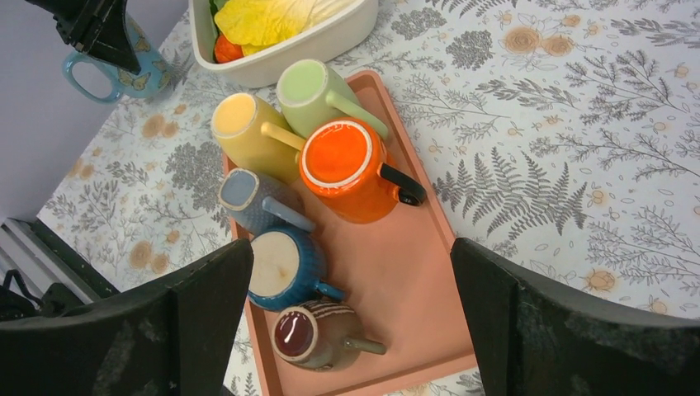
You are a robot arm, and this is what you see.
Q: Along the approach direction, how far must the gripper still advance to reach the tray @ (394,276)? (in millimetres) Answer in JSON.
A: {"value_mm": 94}
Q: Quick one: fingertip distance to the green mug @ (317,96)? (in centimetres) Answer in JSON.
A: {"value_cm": 23.0}
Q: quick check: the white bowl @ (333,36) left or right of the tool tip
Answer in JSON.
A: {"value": "left"}
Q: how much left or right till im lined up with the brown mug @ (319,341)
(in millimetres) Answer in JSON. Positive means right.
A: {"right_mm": -26}
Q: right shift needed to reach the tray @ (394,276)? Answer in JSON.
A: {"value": true}
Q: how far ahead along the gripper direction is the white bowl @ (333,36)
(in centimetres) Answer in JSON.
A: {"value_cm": 37.6}
